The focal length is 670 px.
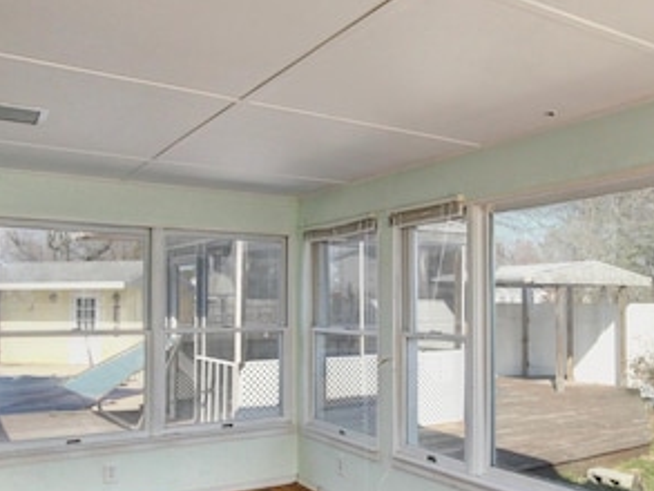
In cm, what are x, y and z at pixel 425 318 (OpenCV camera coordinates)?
(63, 46, 417)

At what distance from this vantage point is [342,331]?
4.93 metres

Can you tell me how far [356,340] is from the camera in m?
4.81

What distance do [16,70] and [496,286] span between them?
2.48 m

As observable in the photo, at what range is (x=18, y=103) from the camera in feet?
9.80

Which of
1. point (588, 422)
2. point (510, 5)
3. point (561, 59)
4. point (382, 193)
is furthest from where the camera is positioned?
point (382, 193)

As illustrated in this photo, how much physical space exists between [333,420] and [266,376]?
67 centimetres

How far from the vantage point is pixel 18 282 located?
4.58 meters

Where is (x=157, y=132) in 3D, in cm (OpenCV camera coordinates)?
(-82, -55, 342)

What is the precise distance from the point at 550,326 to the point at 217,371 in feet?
8.99

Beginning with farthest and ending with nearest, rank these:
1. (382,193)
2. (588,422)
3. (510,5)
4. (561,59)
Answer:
(382,193) → (588,422) → (561,59) → (510,5)

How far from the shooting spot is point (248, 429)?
203 inches

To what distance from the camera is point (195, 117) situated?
10.2 ft

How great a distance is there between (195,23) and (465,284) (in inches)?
87.8

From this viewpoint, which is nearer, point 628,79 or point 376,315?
point 628,79

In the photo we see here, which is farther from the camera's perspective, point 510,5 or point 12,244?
point 12,244

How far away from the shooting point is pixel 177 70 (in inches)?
98.2

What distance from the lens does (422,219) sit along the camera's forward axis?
13.3 ft

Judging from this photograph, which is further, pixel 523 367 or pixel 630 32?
pixel 523 367

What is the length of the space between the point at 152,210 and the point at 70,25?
292 centimetres

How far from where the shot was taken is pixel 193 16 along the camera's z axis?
79.6 inches

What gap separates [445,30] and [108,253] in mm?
3480

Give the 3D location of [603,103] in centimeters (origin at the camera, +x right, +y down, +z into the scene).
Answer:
(118, -60, 277)
